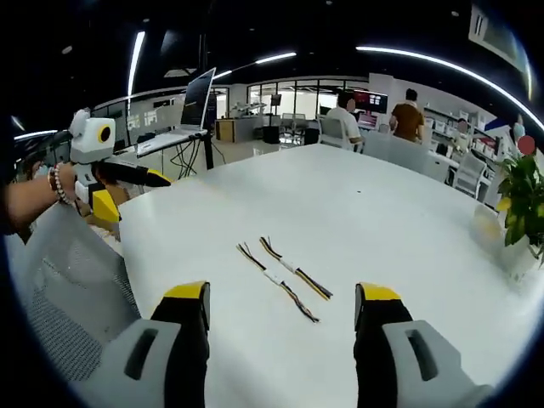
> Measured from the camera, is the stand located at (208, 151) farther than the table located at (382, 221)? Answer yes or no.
Yes.
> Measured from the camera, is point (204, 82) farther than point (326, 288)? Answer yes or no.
Yes.
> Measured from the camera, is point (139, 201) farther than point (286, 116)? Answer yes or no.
No.
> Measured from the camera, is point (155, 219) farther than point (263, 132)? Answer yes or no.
No.
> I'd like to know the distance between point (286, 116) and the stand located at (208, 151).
Going straight from point (286, 116) to the stand located at (208, 151) covers 5531mm.
